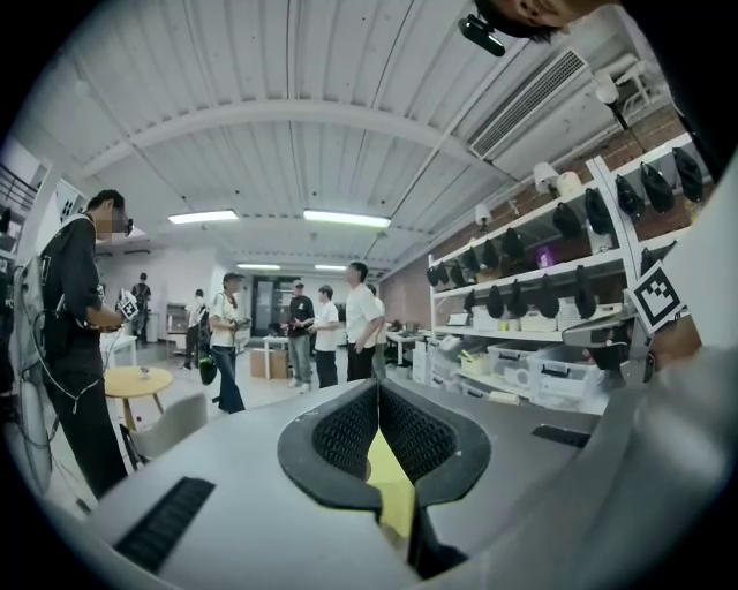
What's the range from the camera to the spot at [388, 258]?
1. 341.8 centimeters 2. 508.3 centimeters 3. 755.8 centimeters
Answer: 2
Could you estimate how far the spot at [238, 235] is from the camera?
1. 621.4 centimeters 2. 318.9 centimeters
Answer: 2
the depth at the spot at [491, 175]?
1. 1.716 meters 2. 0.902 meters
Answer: 1
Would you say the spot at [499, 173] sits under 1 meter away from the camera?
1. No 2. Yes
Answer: 1
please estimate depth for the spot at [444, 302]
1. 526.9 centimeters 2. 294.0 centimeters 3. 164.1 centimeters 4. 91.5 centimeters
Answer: 2
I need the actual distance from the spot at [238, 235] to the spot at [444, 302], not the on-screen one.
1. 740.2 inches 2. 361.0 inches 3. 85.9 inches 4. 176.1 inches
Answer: 4
